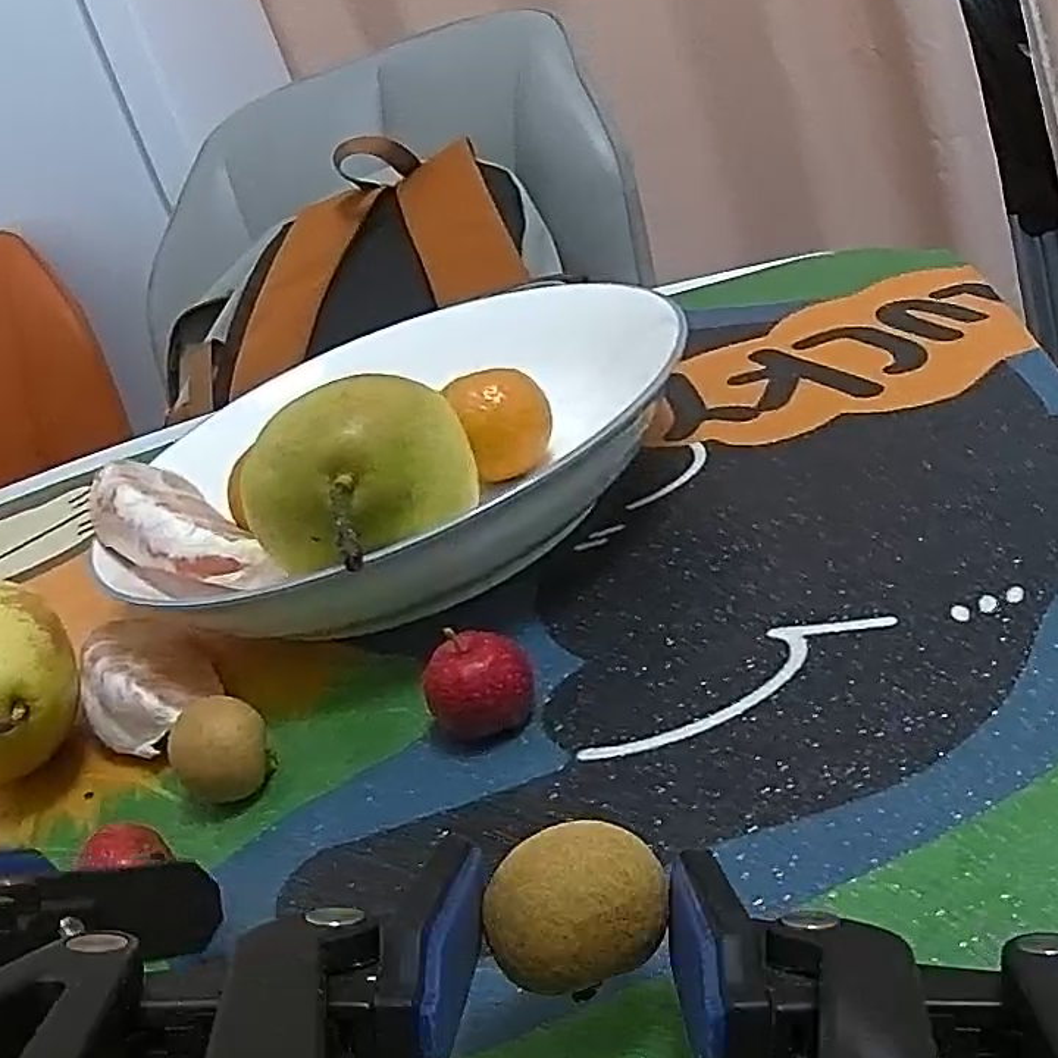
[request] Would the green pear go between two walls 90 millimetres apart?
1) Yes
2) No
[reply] 1
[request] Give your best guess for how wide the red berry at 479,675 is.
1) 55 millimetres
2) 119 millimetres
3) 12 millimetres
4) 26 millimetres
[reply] 4
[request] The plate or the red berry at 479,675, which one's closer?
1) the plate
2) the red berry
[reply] 2
